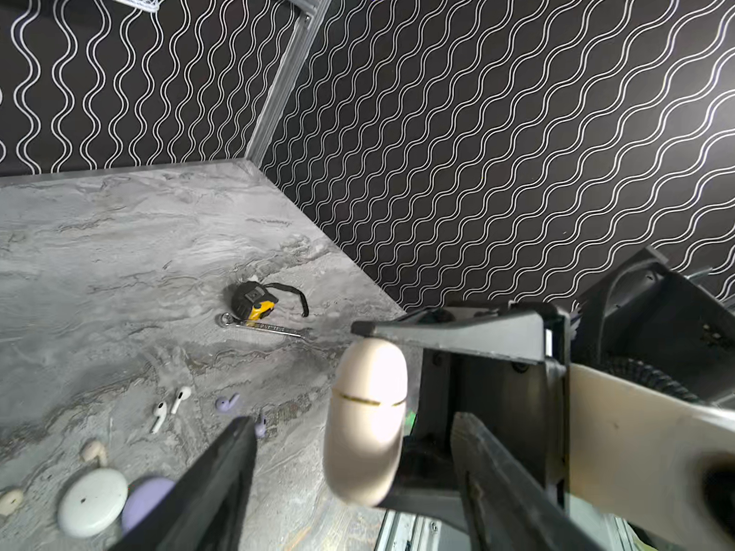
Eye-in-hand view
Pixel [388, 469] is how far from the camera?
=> 3.5 inches
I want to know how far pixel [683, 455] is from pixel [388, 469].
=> 3.7 inches
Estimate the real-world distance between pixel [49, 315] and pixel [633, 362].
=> 22.3 inches
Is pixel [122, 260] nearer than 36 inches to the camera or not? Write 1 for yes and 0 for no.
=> 1
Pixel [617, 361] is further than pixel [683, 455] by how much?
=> 3.1 inches
